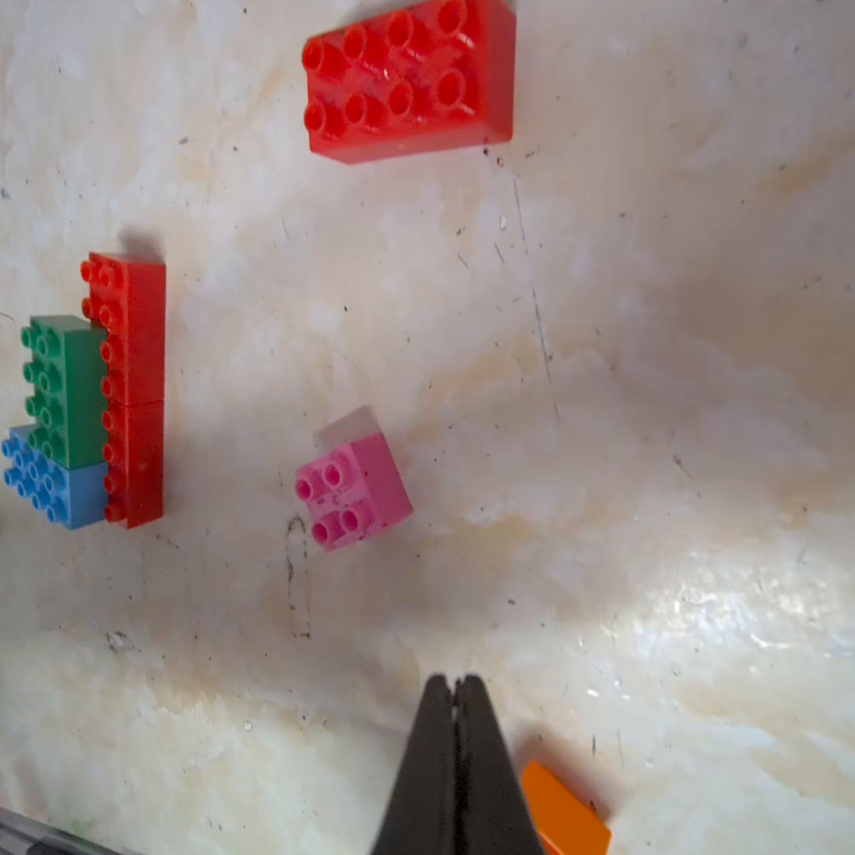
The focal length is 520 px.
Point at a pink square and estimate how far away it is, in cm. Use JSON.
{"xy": [348, 486], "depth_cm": 18.8}
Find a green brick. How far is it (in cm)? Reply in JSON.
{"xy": [67, 366], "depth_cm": 24.3}
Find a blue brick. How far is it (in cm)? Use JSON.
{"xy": [67, 495], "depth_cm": 26.0}
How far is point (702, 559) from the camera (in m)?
0.15
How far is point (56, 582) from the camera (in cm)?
37.7
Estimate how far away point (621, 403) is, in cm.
15.4
